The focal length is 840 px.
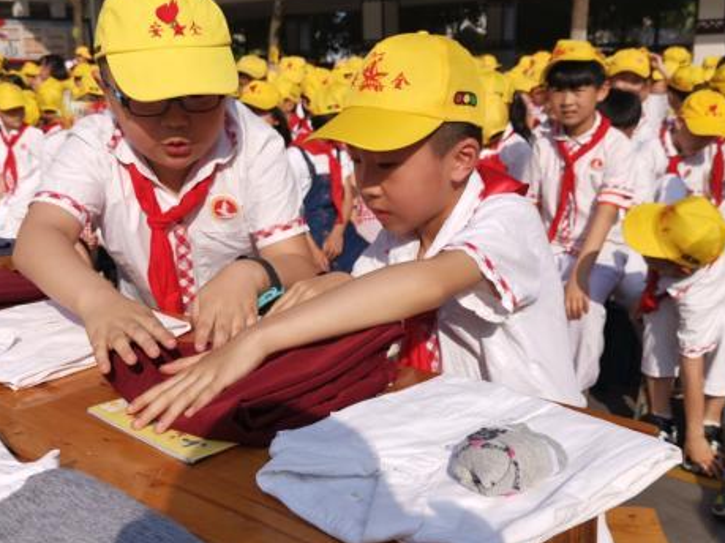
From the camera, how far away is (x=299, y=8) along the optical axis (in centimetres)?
2497

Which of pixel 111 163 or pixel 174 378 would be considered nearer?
pixel 174 378

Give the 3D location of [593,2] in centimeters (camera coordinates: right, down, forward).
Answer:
(577, -673, 2136)

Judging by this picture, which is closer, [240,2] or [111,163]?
[111,163]

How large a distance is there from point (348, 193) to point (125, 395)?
4.46 meters

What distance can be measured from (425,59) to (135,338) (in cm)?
82

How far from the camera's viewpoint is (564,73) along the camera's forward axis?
466cm

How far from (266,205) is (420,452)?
1.15 metres

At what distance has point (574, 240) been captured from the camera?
15.4 ft

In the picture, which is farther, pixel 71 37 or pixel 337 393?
pixel 71 37

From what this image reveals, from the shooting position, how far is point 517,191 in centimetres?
196

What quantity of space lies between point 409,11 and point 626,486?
2343 centimetres

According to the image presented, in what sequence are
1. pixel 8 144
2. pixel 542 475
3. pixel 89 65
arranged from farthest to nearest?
pixel 89 65 → pixel 8 144 → pixel 542 475

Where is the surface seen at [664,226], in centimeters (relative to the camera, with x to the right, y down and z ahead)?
(129, -19, 361)

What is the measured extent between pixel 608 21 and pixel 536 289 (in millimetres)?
21047

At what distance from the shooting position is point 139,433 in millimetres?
1392

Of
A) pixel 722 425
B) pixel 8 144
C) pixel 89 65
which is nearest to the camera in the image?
pixel 722 425

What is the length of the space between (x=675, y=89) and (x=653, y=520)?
510 cm

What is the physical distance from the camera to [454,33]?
2283 centimetres

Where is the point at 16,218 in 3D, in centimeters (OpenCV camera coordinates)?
(-169, -26, 408)

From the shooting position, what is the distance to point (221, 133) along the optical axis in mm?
2227

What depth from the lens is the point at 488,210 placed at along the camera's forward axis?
6.06 ft

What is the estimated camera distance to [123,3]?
5.97ft
